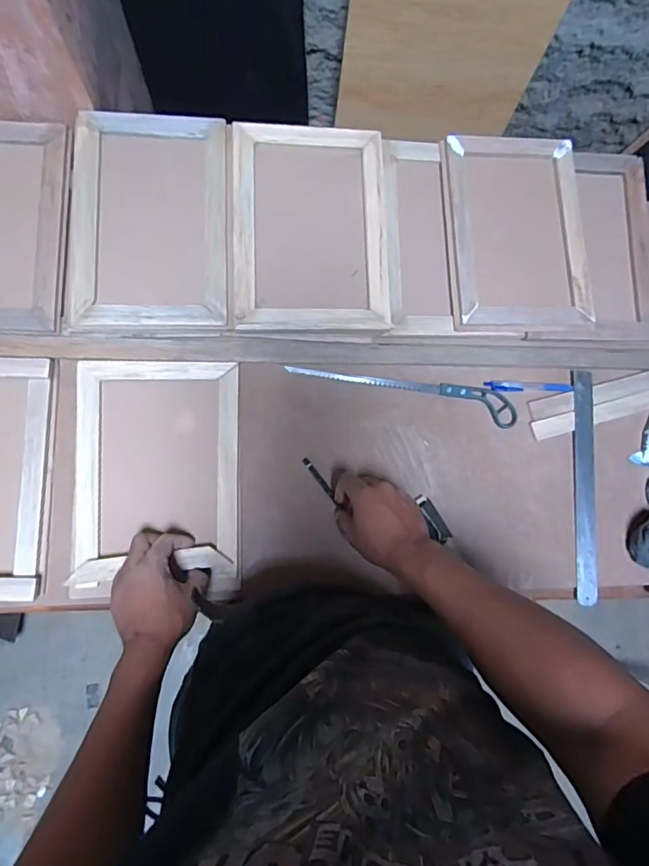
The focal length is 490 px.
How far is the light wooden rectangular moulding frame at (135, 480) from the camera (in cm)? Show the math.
Opposite edges: (104, 362), (104, 597)
Physical size across the line of sight ≈ 30.0 cm
Size in pixels = 597 - 362 = 235 px
Depth = focal length · physical size / size in pixels = 490 · 30.0 / 235 = 62.6 cm
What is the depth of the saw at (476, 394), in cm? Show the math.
Opposite edges: (285, 366), (514, 425)
Physical size across the line of sight ≈ 33.2 cm
Size in pixels = √((514 - 285)² + (425 - 366)²) = 236 px
Depth = focal length · physical size / size in pixels = 490 · 33.2 / 236 = 68.9 cm
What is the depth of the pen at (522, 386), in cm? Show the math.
Opposite edges: (483, 386), (572, 389)
Physical size across the line of sight ≈ 12.9 cm
Size in pixels = √((572 - 483)² + (389 - 386)²) = 89 px
Depth = focal length · physical size / size in pixels = 490 · 12.9 / 89 = 71.0 cm
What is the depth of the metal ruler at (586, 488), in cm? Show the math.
Opposite edges: (581, 371), (587, 606)
Physical size across the line of sight ≈ 33.3 cm
Size in pixels = √((587 - 581)² + (606 - 371)²) = 235 px
Depth = focal length · physical size / size in pixels = 490 · 33.3 / 235 = 69.4 cm
